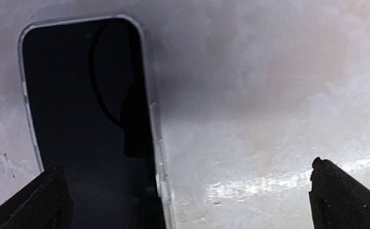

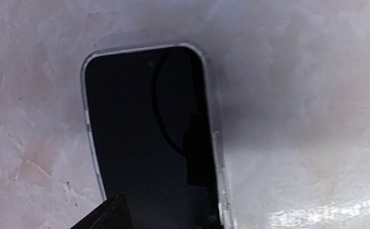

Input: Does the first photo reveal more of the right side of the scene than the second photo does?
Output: Yes.
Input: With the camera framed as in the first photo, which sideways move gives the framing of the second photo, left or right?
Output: Left.
